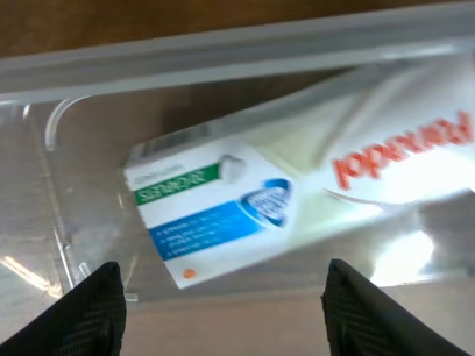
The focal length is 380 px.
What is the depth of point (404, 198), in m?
0.132
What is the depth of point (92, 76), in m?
0.151
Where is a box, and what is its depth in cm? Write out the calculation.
Position in the image: (290, 171)
Edge pixels: (292, 94), (339, 233)
Span in pixels = sqrt((339 - 292)^2 + (233 - 94)^2) = 147 px
Real span ≈ 5.3 cm
Distance = focal length * real span / span in pixels = 380 * 5.3 / 147 = 13.7 cm
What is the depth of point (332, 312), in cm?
8.9
